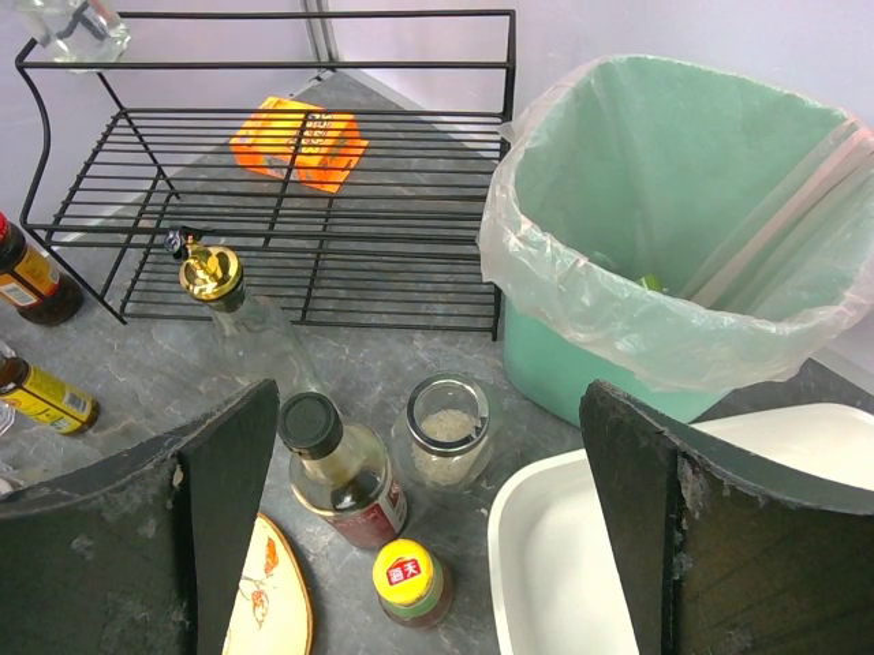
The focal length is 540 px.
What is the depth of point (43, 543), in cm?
6.0
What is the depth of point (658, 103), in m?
0.416
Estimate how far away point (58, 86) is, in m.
0.633
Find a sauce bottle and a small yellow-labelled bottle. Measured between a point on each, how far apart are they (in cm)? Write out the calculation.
Sauce bottle: pixel (44, 294), depth: about 57.7 cm
Small yellow-labelled bottle: pixel (32, 389), depth: about 47.0 cm
Offset across the image: about 11.4 cm
Depth offset = 57.7 - 47.0 = 10.7 cm
Straight-line distance = sqrt(offset across the image^2 + depth offset^2) = sqrt(11.4^2 + 10.7^2) = 15.6 cm
